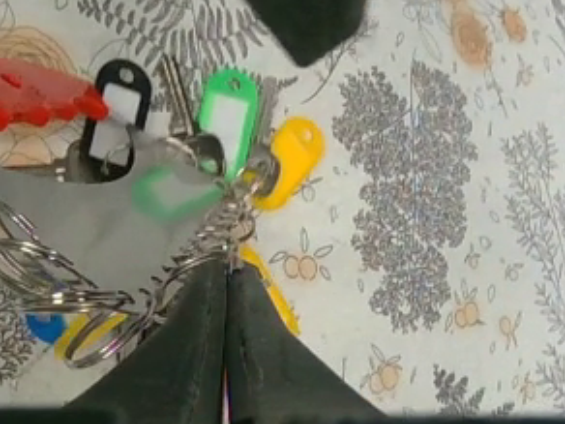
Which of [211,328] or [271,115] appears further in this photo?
[271,115]

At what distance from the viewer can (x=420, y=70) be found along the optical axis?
0.37m

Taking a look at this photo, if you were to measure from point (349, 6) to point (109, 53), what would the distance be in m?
0.19

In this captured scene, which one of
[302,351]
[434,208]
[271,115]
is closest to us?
[302,351]

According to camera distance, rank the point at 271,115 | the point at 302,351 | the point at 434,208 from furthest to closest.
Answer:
the point at 434,208 → the point at 271,115 → the point at 302,351

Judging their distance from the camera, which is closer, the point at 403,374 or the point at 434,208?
the point at 403,374

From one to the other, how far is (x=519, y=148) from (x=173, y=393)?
0.35 m

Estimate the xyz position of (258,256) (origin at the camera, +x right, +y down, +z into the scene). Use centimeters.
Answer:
(-1.0, 1.7, 29.8)

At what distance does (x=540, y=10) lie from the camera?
43.4 centimetres

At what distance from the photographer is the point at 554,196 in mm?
412

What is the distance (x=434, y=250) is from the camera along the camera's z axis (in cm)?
35.4

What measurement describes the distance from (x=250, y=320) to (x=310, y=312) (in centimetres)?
20.0

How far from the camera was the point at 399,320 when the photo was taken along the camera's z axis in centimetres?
33.6

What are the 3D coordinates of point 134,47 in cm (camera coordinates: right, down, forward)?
(-5.6, -6.2, 28.3)

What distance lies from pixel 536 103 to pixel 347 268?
16.6 centimetres

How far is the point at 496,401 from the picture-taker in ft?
1.19

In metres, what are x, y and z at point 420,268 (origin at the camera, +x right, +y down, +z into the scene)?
(0.062, 0.025, 0.348)

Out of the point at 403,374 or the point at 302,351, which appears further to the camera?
the point at 403,374

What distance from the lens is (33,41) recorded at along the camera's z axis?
0.26 m

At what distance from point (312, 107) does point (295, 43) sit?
0.22m

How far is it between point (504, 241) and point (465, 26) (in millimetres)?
112

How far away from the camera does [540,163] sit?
1.347 ft

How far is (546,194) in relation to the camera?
1.339 ft
